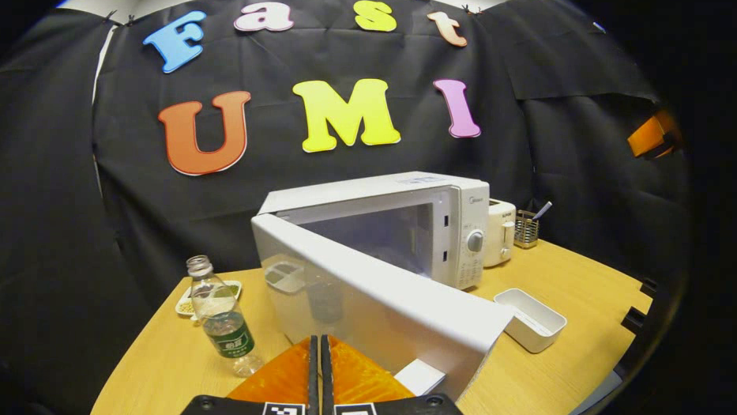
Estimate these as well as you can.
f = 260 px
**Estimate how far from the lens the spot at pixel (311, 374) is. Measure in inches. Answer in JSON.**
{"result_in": 3.4}

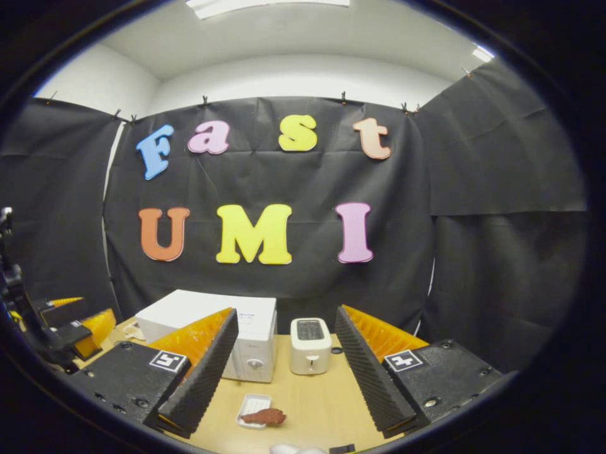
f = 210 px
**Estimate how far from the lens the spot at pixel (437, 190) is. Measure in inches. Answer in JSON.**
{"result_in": 33.7}

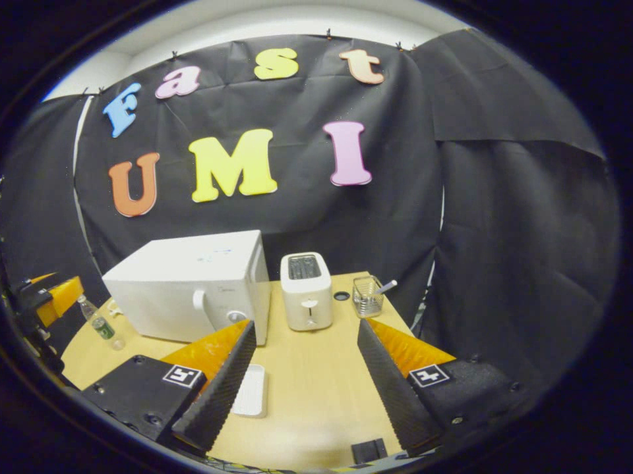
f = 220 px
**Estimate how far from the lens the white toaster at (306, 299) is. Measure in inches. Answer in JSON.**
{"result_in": 19.4}

